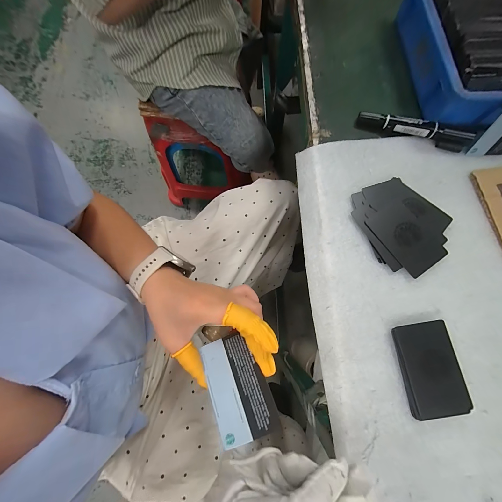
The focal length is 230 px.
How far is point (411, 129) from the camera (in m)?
0.296
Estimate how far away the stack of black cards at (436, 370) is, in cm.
23.7
